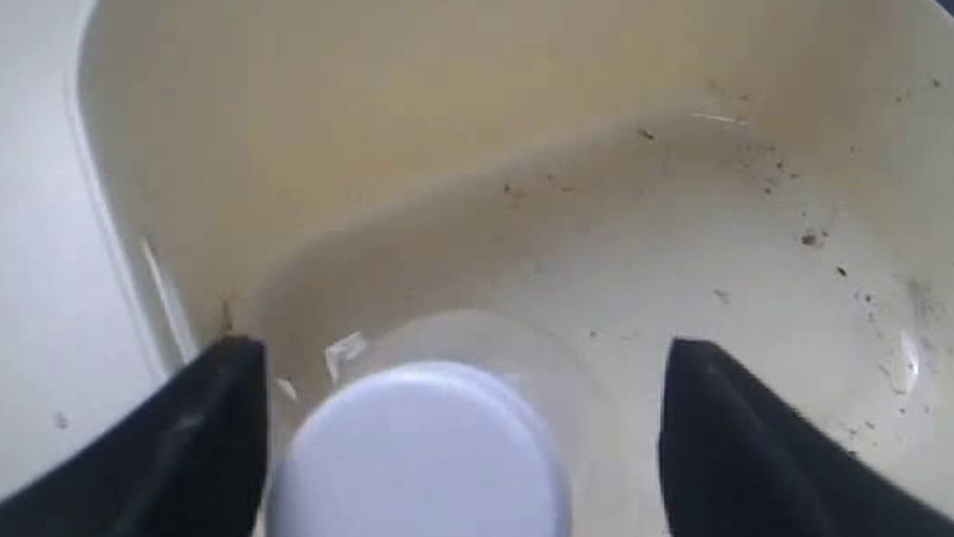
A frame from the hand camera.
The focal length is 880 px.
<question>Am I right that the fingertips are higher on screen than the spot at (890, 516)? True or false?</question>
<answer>True</answer>
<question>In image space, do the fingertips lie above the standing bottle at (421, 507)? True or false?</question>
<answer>True</answer>
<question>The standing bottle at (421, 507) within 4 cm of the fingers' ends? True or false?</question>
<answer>True</answer>
